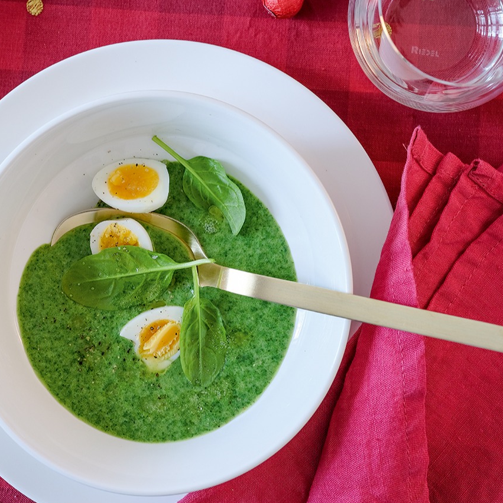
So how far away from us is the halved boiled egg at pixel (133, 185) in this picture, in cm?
45.0
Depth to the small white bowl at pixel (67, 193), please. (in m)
0.453
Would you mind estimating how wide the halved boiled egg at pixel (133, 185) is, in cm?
2.5
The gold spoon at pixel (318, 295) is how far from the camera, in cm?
40.7
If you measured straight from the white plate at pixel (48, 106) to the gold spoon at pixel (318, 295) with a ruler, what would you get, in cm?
14.6
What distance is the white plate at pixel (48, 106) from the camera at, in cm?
43.2
